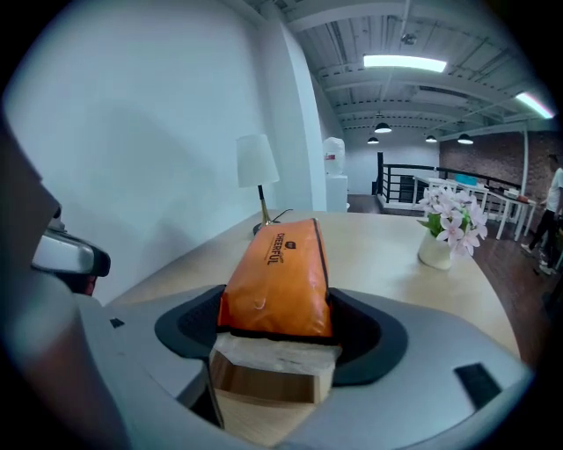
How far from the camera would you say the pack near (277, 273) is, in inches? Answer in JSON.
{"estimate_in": 4.0}
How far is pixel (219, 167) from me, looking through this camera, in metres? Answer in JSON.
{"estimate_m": 0.596}
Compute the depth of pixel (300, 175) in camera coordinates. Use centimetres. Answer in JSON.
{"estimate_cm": 99.9}
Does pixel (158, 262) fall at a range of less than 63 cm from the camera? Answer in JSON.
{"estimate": true}
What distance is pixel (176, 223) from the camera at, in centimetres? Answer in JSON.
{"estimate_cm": 45.3}
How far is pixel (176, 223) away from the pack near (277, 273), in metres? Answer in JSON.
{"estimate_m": 0.544}
